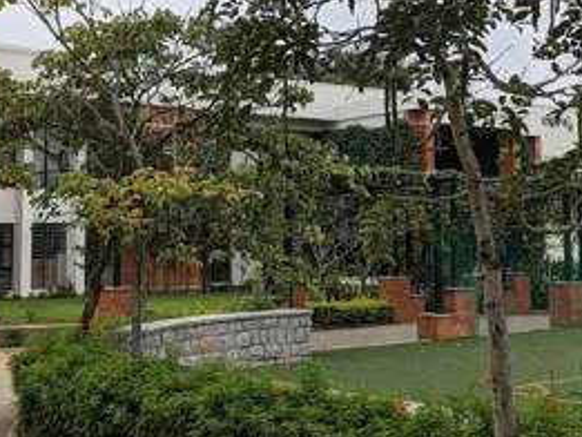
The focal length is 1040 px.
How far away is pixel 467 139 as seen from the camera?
17.7ft

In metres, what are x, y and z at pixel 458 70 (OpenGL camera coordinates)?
(0.80, 0.72, -5.00)

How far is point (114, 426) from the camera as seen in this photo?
7.98 meters

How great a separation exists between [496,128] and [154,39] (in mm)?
5485

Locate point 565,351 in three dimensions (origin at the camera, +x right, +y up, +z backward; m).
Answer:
(4.66, -2.24, -18.10)

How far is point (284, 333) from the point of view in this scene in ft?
52.3

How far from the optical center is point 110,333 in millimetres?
12111

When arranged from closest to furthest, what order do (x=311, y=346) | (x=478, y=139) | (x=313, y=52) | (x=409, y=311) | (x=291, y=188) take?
(x=313, y=52) < (x=478, y=139) < (x=291, y=188) < (x=311, y=346) < (x=409, y=311)

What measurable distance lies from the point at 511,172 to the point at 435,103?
91 cm

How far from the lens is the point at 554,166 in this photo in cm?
577

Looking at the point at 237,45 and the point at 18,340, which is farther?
the point at 18,340

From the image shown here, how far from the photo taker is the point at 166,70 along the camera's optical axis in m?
10.8

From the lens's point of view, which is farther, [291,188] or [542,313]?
[542,313]

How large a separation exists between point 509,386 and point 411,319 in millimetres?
16705

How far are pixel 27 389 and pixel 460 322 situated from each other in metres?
12.1

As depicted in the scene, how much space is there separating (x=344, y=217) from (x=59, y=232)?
15.9m

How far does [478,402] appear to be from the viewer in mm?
6186

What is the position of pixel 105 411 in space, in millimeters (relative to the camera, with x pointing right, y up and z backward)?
(-1430, -1482, -8102)

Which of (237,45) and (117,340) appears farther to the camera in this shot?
(117,340)

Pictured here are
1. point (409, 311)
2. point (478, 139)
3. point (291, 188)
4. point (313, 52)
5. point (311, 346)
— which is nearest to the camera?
point (313, 52)

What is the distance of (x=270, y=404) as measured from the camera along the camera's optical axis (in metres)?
6.92

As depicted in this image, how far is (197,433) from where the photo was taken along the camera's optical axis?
7011 mm

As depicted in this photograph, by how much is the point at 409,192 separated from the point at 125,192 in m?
3.02
